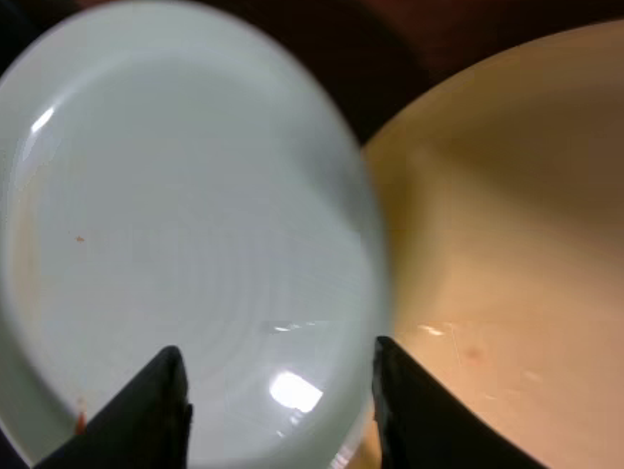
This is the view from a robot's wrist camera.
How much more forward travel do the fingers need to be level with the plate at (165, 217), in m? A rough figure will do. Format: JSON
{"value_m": 0.10}
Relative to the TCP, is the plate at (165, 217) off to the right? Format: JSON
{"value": false}
